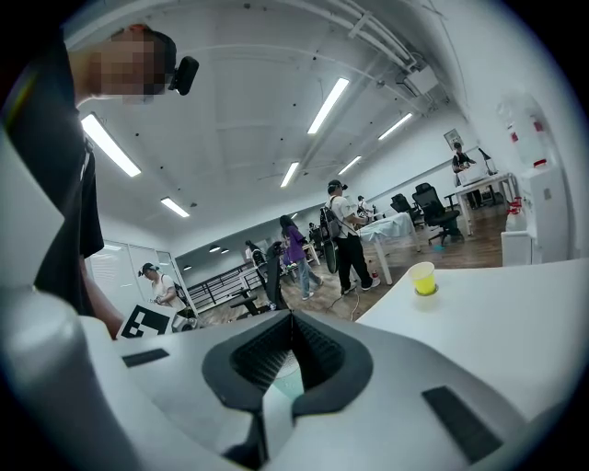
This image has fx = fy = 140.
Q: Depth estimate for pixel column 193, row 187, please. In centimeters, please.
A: 323.6 centimeters
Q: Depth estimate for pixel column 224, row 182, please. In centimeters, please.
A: 374.2 centimeters
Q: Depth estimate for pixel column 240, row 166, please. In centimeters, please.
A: 343.4 centimeters
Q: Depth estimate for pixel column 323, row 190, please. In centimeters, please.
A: 566.2 centimeters
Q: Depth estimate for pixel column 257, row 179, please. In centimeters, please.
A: 432.5 centimeters
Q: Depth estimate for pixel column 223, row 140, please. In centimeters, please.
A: 240.3 centimeters
